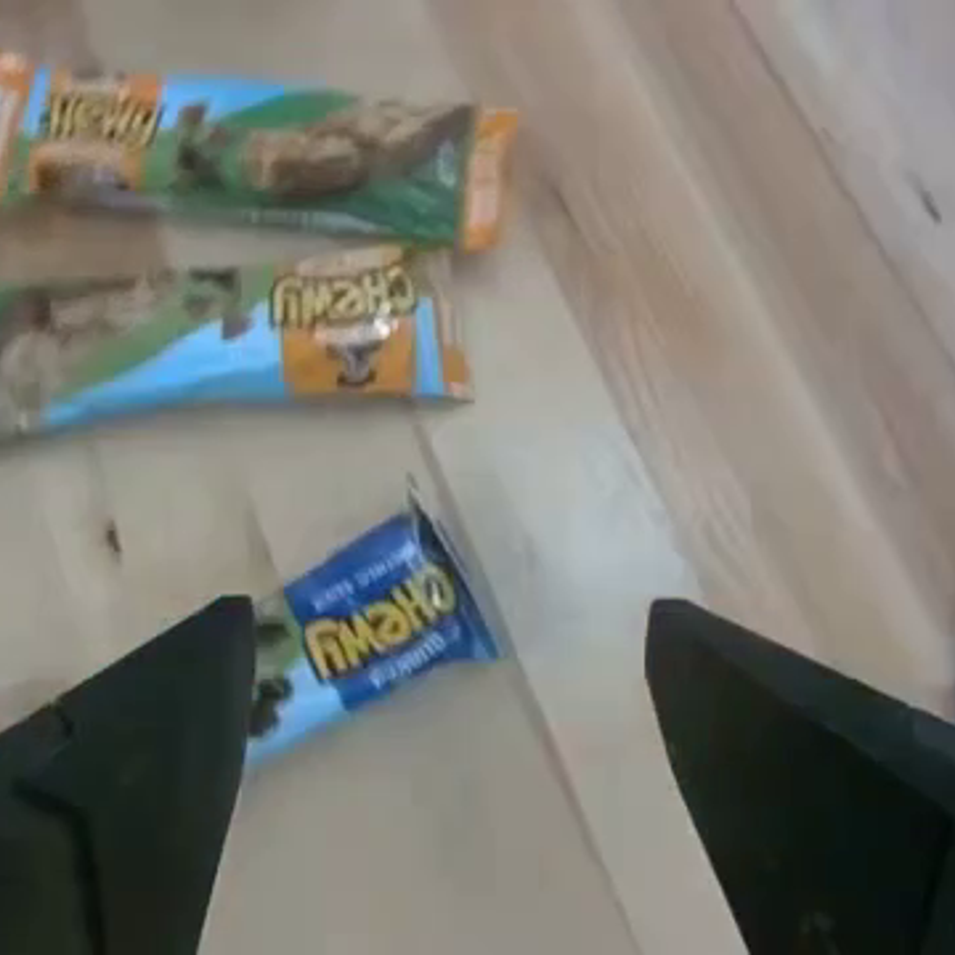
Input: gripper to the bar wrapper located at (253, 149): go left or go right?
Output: left
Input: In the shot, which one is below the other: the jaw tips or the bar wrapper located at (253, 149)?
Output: the jaw tips
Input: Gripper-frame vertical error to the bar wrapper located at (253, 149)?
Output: up 2.3 in
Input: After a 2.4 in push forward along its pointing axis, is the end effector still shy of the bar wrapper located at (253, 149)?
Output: yes
